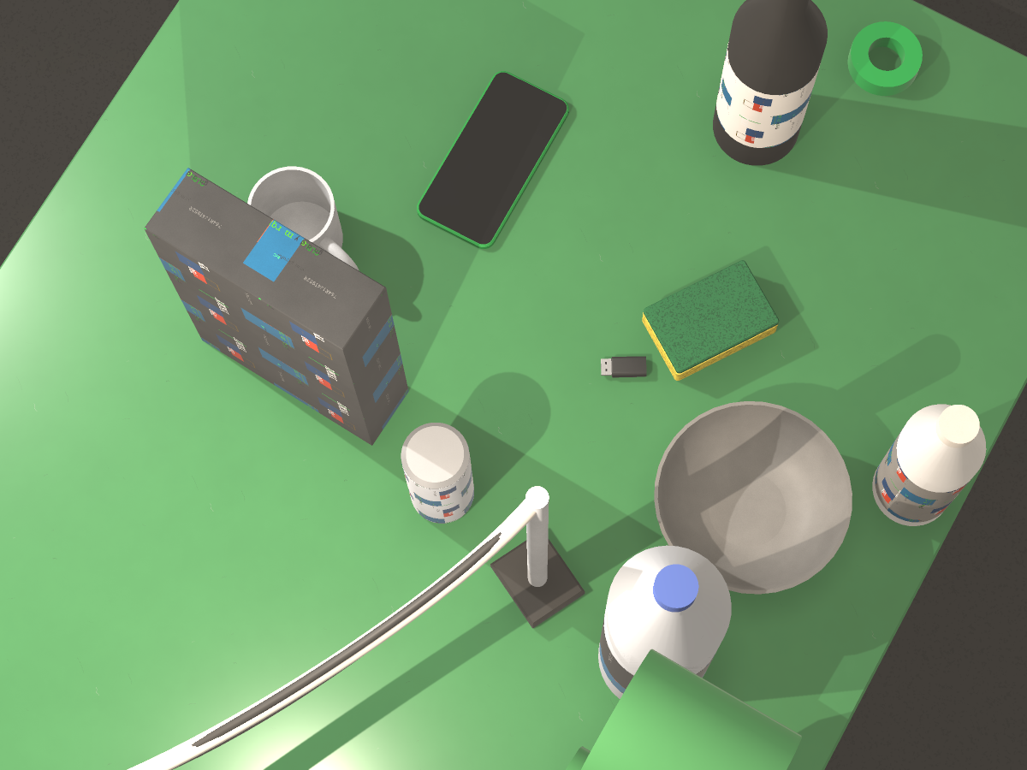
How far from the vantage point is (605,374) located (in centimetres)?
176.3

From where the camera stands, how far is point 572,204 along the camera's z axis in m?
1.813

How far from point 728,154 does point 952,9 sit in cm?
113.5

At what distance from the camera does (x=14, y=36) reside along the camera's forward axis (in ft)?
9.317

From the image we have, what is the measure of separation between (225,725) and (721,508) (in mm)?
478

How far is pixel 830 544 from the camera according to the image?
168.9cm

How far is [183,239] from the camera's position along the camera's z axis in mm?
1515

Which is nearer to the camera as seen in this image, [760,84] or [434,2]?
[760,84]

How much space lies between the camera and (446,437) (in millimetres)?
1618

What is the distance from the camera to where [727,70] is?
1.699 metres

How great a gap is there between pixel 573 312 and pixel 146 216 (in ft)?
1.249

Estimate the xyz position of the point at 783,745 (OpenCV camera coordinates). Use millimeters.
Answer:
(168, 224, 1297)

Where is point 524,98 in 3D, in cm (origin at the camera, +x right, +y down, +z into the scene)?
(0.9, -25.1, 183.2)

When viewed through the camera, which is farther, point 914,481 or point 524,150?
point 524,150

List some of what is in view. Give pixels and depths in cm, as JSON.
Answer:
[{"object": "bottle", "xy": [929, 464], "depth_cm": 158.1}]

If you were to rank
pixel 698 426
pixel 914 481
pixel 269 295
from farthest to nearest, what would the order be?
1. pixel 698 426
2. pixel 914 481
3. pixel 269 295

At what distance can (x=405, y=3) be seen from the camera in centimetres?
186.8

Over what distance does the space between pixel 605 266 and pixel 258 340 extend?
327mm
